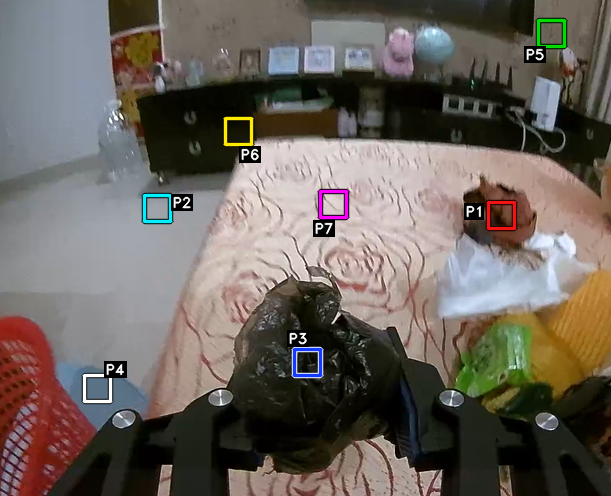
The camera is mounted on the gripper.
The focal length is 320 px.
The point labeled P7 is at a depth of 38.2 centimeters.
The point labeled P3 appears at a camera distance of 8.8 centimeters.
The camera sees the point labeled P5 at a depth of 119.4 centimeters.
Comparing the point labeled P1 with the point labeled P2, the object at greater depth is the point labeled P2.
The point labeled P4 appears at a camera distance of 30.8 centimeters.
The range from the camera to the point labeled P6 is 128.7 centimeters.
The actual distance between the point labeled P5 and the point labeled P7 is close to 204.9 centimeters.
